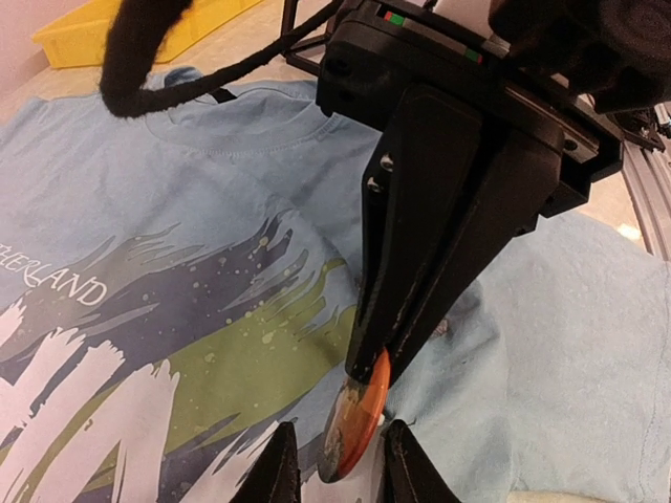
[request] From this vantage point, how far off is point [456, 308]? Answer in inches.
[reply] Roughly 6.4 inches.
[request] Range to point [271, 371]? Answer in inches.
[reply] Roughly 5.7 inches.
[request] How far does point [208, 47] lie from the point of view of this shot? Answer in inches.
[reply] Roughly 14.0 inches.
